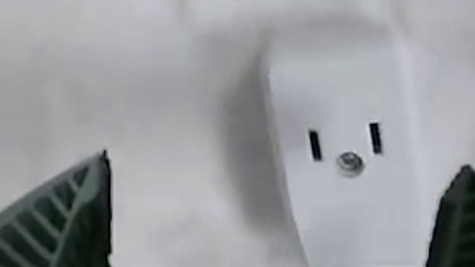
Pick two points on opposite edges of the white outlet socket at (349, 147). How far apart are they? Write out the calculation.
Physical span ≈ 2.7 cm
Edges: (278, 158), (413, 138)
Span in pixels = √((413 - 278)² + (158 - 138)²) = 136 px
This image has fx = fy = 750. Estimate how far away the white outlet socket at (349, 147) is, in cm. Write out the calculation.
Depth = focal length · physical span / span in pixels = 750 · 2.7 / 136 = 14.9 cm
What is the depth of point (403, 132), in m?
0.151
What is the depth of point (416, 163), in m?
0.154
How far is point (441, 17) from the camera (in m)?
0.151
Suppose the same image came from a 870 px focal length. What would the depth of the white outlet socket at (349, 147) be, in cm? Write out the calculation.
Depth = focal length · physical span / span in pixels = 870 · 2.7 / 136 = 17.3 cm
